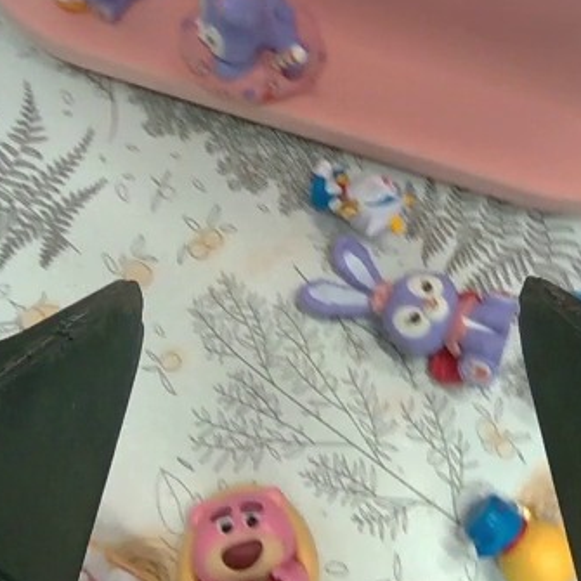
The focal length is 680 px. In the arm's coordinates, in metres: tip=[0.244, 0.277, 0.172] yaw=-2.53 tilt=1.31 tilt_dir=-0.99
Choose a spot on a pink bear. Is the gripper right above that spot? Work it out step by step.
Pink bear: pixel (245, 543)
Where the gripper would land: (300, 407)
Gap right in the image ~ -0.019 m
Gap up in the image ~ -0.051 m
Image right, in the arm's axes = (cos(yaw), sin(yaw)) = (cos(-2.53), sin(-2.53)) = (-0.819, -0.574)
Image up, in the arm's axes = (-sin(yaw), cos(yaw)) = (0.574, -0.819)
Move = gap right * image right + gap up * image up = -0.019 * (-0.819, -0.574) + (-0.051) * (0.574, -0.819) = (-0.014, 0.053) m
Goal = tip + move = (0.244, 0.277) + (-0.014, 0.053) = (0.230, 0.330) m
Distance to move = sqrt((-0.014)**2 + 0.053**2) = 0.055 m
Lined up (within 0.02 m)? 0.055 >= 0.02, so no
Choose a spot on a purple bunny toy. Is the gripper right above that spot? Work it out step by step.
Purple bunny toy: pixel (443, 323)
Where the gripper would land: (300, 407)
Gap right in the image ~ 0.058 m
Gap up in the image ~ 0.030 m
Image right, in the arm's axes = (cos(yaw), sin(yaw)) = (cos(-2.53), sin(-2.53)) = (-0.819, -0.574)
Image up, in the arm's axes = (-sin(yaw), cos(yaw)) = (0.574, -0.819)
Move = gap right * image right + gap up * image up = 0.058 * (-0.819, -0.574) + 0.030 * (0.574, -0.819) = (-0.030, -0.058) m
Goal = tip + move = (0.244, 0.277) + (-0.030, -0.058) = (0.214, 0.219) m
Distance to move = sqrt((-0.030)**2 + (-0.058)**2) = 0.065 m
Lined up (within 0.02 m)? 0.065 >= 0.02, so no
